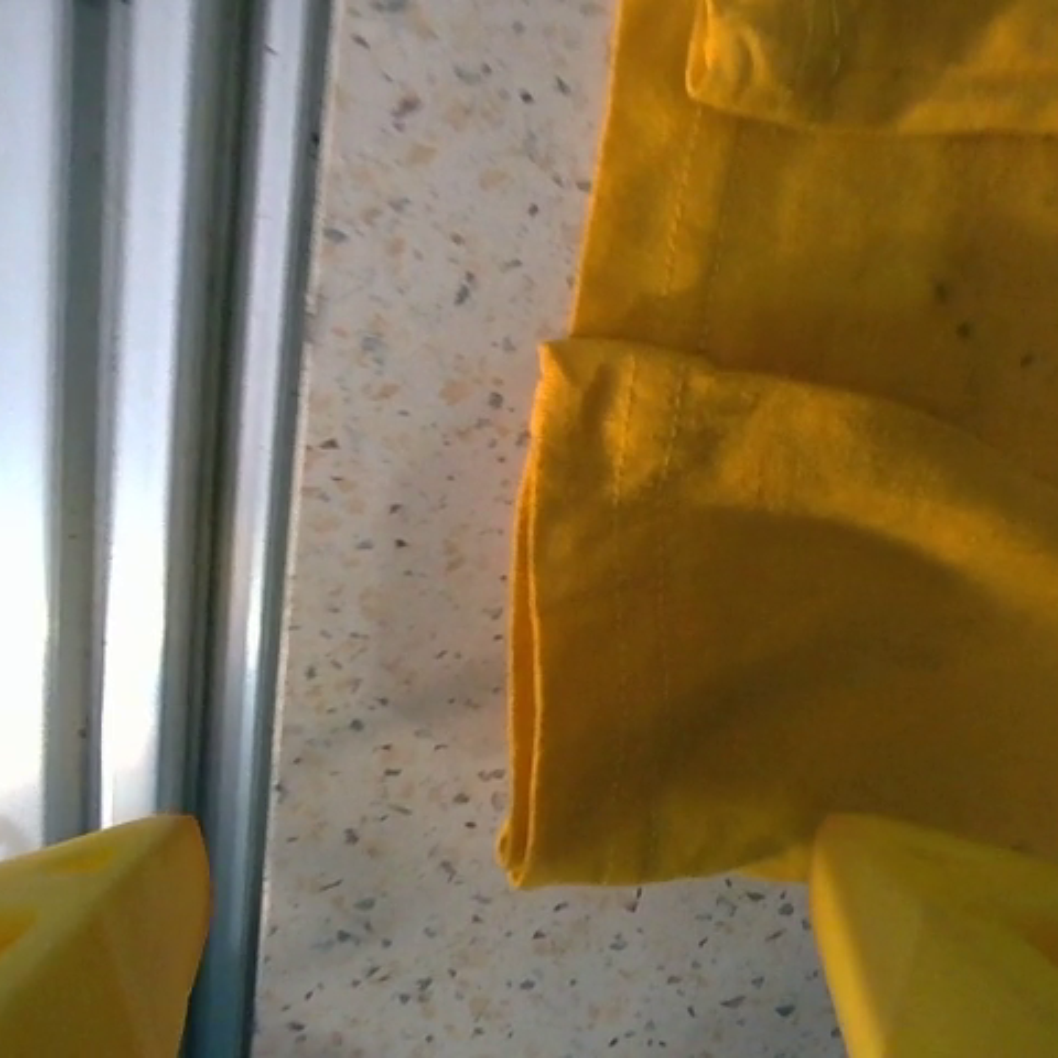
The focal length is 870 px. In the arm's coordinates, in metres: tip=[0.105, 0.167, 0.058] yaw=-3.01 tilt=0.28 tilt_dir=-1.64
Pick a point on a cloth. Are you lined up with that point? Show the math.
Cloth: pixel (856, 519)
Where the gripper would land: (488, 694)
Error right in the picture ≈ 0.056 m
Error up in the picture ≈ 0.029 m
Picture right, in the arm's axes = (cos(yaw), sin(yaw)) = (cos(-3.01), sin(-3.01)) = (-0.991, -0.131)
Picture up, in the arm's axes = (-sin(yaw), cos(yaw)) = (0.131, -0.991)
Move = error right * picture right + error up * picture up = 0.056 * (-0.991, -0.131) + 0.029 * (0.131, -0.991) = (-0.052, -0.036) m
Goal = tip + move = (0.105, 0.167) + (-0.052, -0.036) = (0.053, 0.131) m
Distance to move = sqrt((-0.052)^2 + (-0.036)^2) = 0.063 m
Lined up (within 0.02 m)? 0.063 >= 0.02, so no
